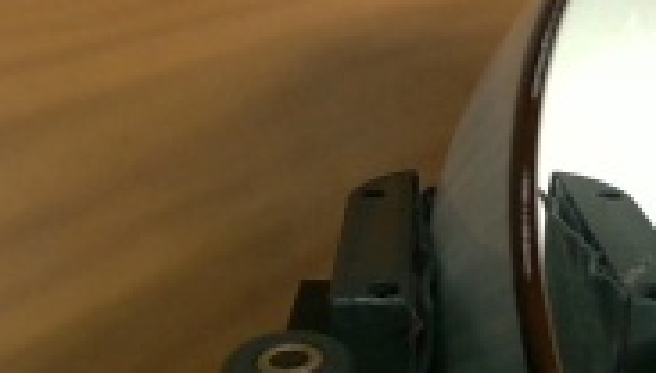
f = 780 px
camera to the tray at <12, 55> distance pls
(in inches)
The depth is 5.1 inches.
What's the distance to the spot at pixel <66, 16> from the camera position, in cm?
13.4 centimetres from the camera.
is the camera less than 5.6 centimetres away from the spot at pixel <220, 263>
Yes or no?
No.
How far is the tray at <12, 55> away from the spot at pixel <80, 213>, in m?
About 0.028 metres.
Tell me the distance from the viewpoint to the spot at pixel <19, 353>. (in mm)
The camera is 114 millimetres from the spot at pixel <19, 353>.
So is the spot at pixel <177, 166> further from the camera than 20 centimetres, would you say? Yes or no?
No.
